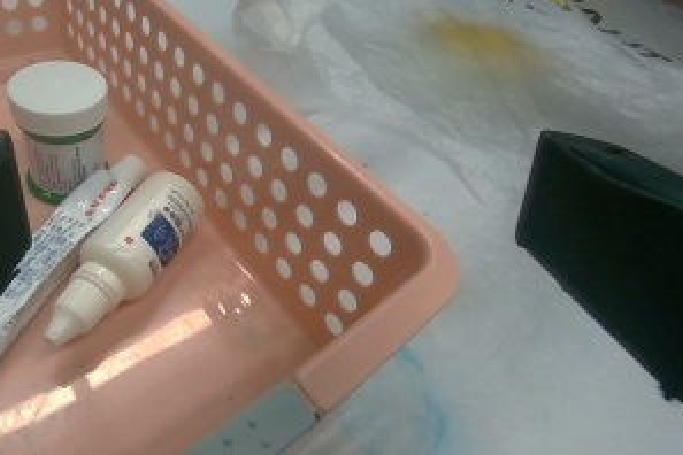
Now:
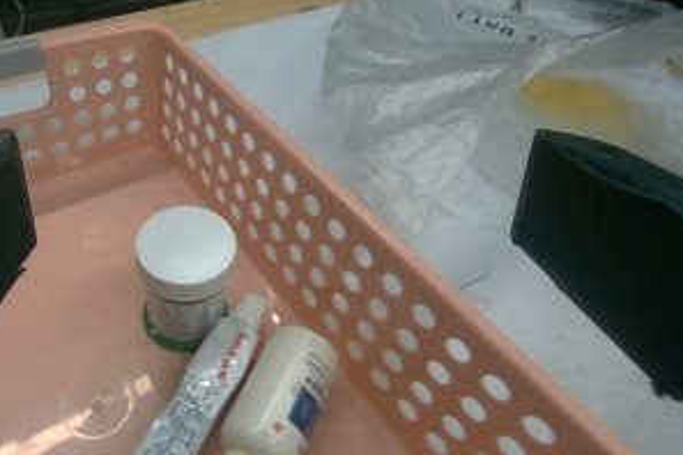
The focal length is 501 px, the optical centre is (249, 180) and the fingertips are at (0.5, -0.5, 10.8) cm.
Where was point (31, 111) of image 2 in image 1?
out of view
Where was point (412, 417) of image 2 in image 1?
[265, 248]
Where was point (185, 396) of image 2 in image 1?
[50, 226]
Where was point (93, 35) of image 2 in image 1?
out of view
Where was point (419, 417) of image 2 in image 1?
[270, 246]
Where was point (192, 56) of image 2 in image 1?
out of view
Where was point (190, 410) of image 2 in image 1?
[53, 237]
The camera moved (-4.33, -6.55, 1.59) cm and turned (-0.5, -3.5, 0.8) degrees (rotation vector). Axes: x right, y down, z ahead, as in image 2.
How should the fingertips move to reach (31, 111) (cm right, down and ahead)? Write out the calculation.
Match in image 1: out of view, so can't triangulate
Depth by eye: about 25.6 cm
Right of the camera = (x - centre x) * depth / focal length = (31 - 249) * 25.6 / 501 = -11.1 cm
Down from the camera = (y - centre y) * depth / focal length = (111 - 180) * 25.6 / 501 = -3.5 cm
From the fingertips = (right, down, depth) - fingertips = (-11.1, -3.5, 25.6) - (0.5, -0.5, 10.8) = (-11.6, -3.0, 14.8) cm
Would closing now pinch that exact spot? no
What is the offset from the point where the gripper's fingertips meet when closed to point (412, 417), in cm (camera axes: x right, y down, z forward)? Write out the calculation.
Match in image 1: (265, 248)
Lens distortion: small
Without the rotation = (265, 248) rotated by (0.5, 3.5, -0.8) degrees = (297, 243)
Shift in y = 243 - 417 = -174 px
Pixels from centre = 243 - 180 = 63 px
Depth = (focal length * move down - pixels from centre * move ahead) / shift = (501 * (-6.55) - 63 * 1.59) / (-174) = (-3281.55 - 100.17) / (-174) = -3381.72 / (-174) = 19.4 cm
Right of the camera: about 6.4 cm
Down from the camera: about 9.3 cm
From the fingertips = (right, down, depth) - fingertips = (6.4, 9.3, 19.4) - (0.5, -0.5, 10.8) = (5.9, 9.8, 8.6) cm
Would closing now pinch that exact spot? no
